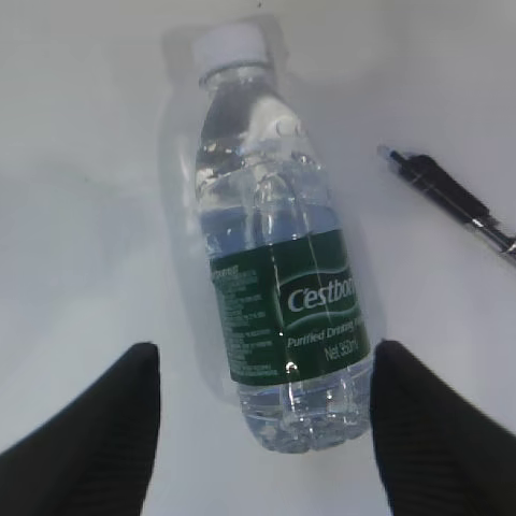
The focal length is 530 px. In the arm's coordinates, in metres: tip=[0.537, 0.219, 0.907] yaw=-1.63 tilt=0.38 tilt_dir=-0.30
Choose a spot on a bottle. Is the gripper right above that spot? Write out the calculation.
Bottle: at (289, 309)
Where the gripper would land: (242, 320)
Offset right in the image: about 0.018 m
Offset up in the image: about 0.005 m
Image right, in the arm's axes = (cos(yaw), sin(yaw)) = (cos(-1.63), sin(-1.63)) = (-0.059, -0.998)
Image up, in the arm's axes = (-sin(yaw), cos(yaw)) = (0.998, -0.059)
Move = offset right * image right + offset up * image up = 0.018 * (-0.059, -0.998) + 0.005 * (0.998, -0.059) = (0.004, -0.018) m
Goal = tip + move = (0.537, 0.219) + (0.004, -0.018) = (0.541, 0.201) m
Length of the move = sqrt(0.004^2 + (-0.018)^2) = 0.018 m
Lined up (within 0.02 m)? 0.018 < 0.02, so yes
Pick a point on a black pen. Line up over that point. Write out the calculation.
Black pen: at (420, 171)
Where the gripper would land: (242, 320)
Offset right in the image: about 0.091 m
Offset up in the image: about 0.067 m
Image right, in the arm's axes = (cos(yaw), sin(yaw)) = (cos(-1.63), sin(-1.63)) = (-0.059, -0.998)
Image up, in the arm's axes = (-sin(yaw), cos(yaw)) = (0.998, -0.059)
Move = offset right * image right + offset up * image up = 0.091 * (-0.059, -0.998) + 0.067 * (0.998, -0.059) = (0.061, -0.095) m
Goal = tip + move = (0.537, 0.219) + (0.061, -0.095) = (0.598, 0.124) m
Length of the move = sqrt(0.061^2 + (-0.095)^2) = 0.113 m
Lined up before moving (within 0.02 m)? 0.113 >= 0.02, so no
